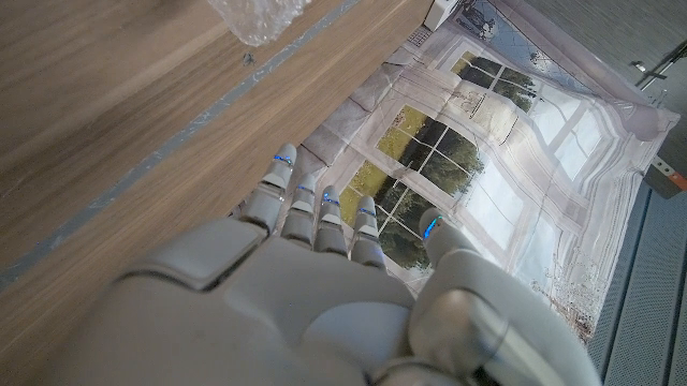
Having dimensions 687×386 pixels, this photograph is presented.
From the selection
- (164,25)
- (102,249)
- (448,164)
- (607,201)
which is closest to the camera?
(164,25)

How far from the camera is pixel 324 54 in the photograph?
16.26 inches

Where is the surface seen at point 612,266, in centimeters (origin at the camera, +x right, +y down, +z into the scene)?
(71.2, 16.1, 64.3)

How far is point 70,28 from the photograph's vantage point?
0.14 m

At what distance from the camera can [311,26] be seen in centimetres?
33.6

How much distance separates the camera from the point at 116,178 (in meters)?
0.24

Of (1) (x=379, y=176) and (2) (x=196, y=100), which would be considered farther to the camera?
(1) (x=379, y=176)

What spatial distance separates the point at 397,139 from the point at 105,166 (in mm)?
533

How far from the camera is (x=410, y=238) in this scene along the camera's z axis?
0.54 m

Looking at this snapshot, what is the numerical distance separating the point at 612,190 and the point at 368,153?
76.2 cm

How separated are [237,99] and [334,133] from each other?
32.5 centimetres

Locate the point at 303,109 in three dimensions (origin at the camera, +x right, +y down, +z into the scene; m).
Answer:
(-0.089, -0.170, 0.477)

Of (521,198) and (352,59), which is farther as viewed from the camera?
(521,198)

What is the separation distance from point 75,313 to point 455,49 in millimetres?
1000

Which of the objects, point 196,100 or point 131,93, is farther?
point 196,100

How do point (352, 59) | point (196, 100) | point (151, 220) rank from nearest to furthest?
point (196, 100) < point (151, 220) < point (352, 59)

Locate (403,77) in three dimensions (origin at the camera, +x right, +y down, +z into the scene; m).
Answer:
(0.157, -0.327, 0.680)

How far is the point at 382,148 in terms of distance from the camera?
0.60m

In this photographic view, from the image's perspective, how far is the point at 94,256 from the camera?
0.28 m

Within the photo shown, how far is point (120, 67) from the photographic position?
179 mm

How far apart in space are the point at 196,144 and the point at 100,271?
0.20 meters

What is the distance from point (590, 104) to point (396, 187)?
0.66 metres

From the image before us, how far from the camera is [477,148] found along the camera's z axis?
1.953ft
